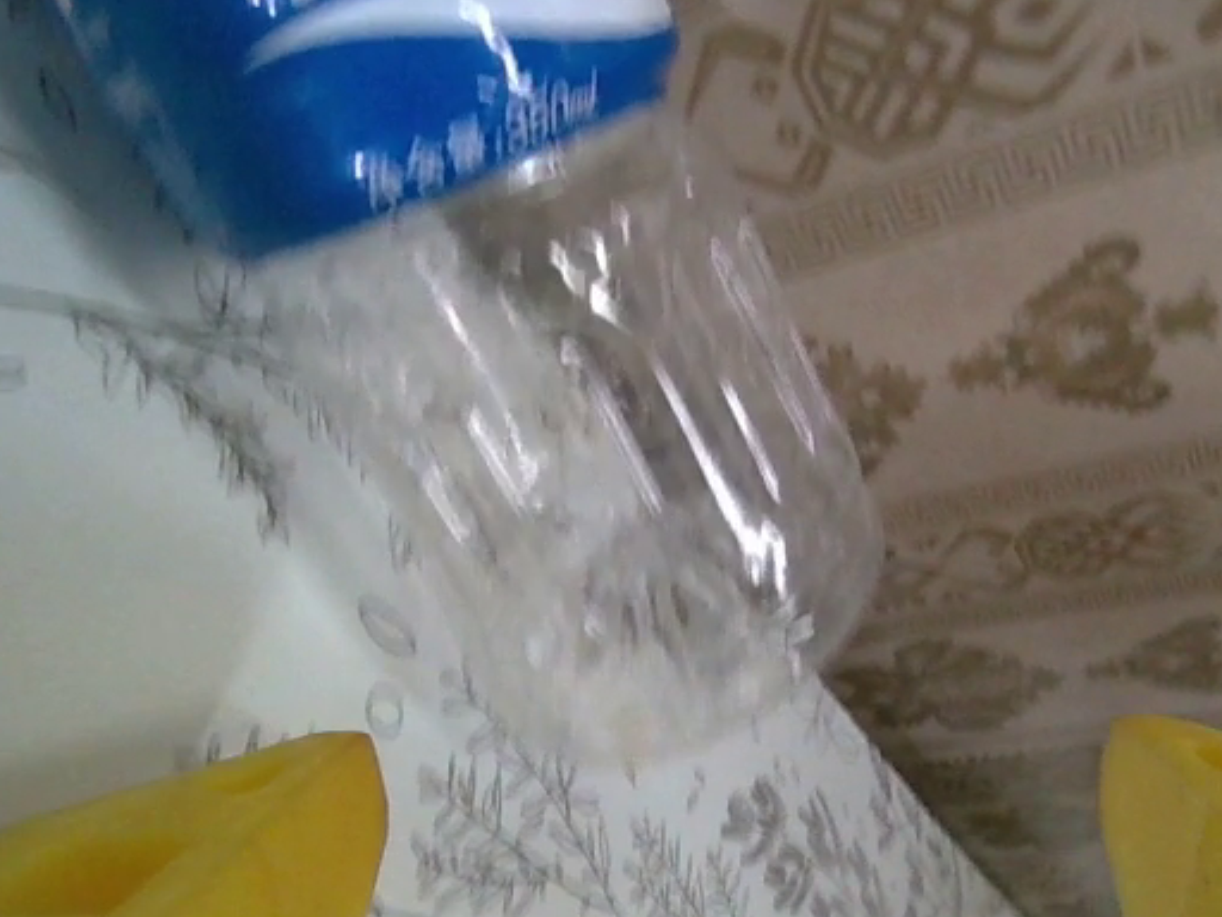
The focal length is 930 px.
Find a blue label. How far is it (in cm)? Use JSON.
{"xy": [330, 39], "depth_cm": 7.5}
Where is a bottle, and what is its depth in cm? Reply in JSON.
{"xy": [383, 68], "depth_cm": 7.7}
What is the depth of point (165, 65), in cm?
7.7
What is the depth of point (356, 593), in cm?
12.7
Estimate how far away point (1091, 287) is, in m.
0.174
